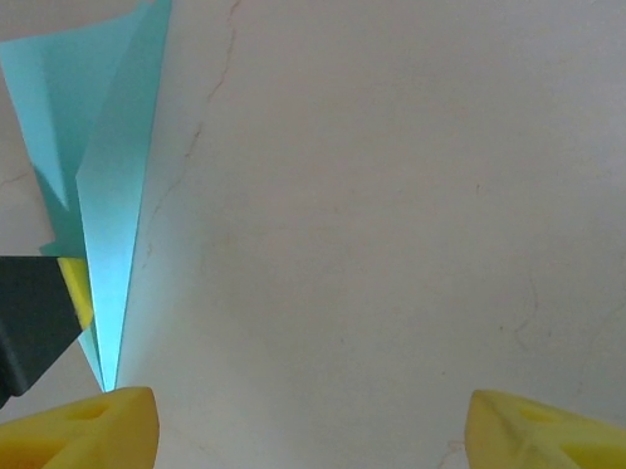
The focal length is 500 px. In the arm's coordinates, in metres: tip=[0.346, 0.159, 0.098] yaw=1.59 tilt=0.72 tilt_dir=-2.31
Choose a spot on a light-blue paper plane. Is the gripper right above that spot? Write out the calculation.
Light-blue paper plane: pixel (83, 86)
Spot straight below the gripper: (448, 338)
Error right in the picture ≈ -0.205 m
Error up in the picture ≈ 0.118 m
Picture right, in the arm's axes = (cos(yaw), sin(yaw)) = (cos(1.59), sin(1.59)) = (-0.019, 1.000)
Picture up, in the arm's axes = (-sin(yaw), cos(yaw)) = (-1.000, -0.019)
Move = error right × picture right + error up × picture up = -0.205 × (-0.019, 1.000) + 0.118 × (-1.000, -0.019) = (-0.114, -0.207) m
Goal = tip + move = (0.346, 0.159) + (-0.114, -0.207) = (0.232, -0.048) m
Distance to move = √((-0.114)² + (-0.207)²) = 0.236 m
Lined up (within 0.02 m)? 0.236 ≥ 0.02, so no
